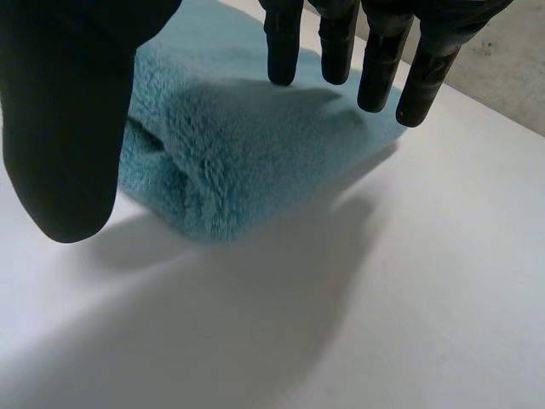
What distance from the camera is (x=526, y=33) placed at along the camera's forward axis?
49.3 cm

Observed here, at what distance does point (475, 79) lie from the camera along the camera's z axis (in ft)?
1.801

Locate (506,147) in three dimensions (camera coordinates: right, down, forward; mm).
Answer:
(328, -75, 461)

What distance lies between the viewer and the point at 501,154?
443mm

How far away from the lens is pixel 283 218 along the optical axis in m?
0.277

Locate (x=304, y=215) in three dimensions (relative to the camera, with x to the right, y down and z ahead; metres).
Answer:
(0.030, 0.011, 0.287)

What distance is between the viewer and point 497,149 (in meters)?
0.453

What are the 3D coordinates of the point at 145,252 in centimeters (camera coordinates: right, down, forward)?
(-8.4, 3.4, 22.5)

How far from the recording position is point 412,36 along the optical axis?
0.574 m

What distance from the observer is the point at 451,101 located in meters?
0.520

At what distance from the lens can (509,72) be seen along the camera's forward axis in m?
0.521

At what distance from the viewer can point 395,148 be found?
0.388m
